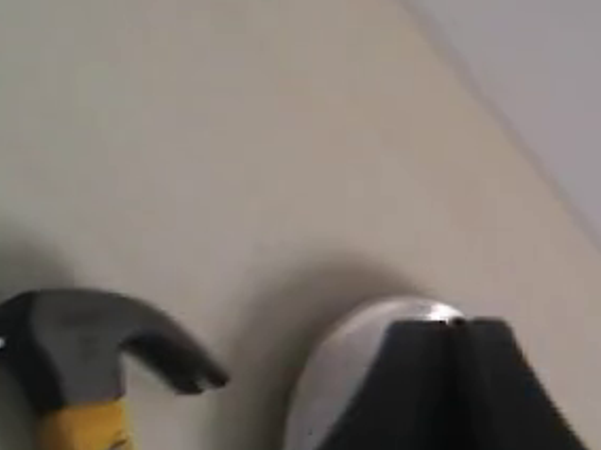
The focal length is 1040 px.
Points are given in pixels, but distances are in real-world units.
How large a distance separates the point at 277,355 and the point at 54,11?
0.543ft

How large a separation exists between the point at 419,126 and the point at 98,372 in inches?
11.10

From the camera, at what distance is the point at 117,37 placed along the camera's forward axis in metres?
0.449

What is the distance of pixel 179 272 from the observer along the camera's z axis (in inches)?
16.72

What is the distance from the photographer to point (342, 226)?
20.02 inches

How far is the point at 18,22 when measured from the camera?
1.361ft

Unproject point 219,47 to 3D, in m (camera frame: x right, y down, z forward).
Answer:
(-0.038, -0.083, 0.493)

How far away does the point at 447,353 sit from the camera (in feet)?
0.348

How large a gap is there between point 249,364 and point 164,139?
0.325 ft

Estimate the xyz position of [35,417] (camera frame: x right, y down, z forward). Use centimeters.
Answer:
(-8.3, 6.0, 36.0)

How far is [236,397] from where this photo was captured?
423 mm

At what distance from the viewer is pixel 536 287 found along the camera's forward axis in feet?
2.016

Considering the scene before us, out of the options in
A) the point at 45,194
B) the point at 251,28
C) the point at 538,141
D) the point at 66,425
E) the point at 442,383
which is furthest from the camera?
the point at 538,141

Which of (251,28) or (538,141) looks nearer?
(251,28)

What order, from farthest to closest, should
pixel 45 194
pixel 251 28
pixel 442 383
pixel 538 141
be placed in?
pixel 538 141, pixel 251 28, pixel 45 194, pixel 442 383

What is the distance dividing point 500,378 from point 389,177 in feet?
1.486

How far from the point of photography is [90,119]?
1.383ft

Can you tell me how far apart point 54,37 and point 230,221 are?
10.3cm

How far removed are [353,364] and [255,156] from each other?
0.338ft

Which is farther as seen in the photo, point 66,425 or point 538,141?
point 538,141

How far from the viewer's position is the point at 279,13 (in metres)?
0.534

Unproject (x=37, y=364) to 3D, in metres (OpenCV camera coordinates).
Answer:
(-0.081, 0.042, 0.350)

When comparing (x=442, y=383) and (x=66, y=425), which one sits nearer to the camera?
(x=442, y=383)
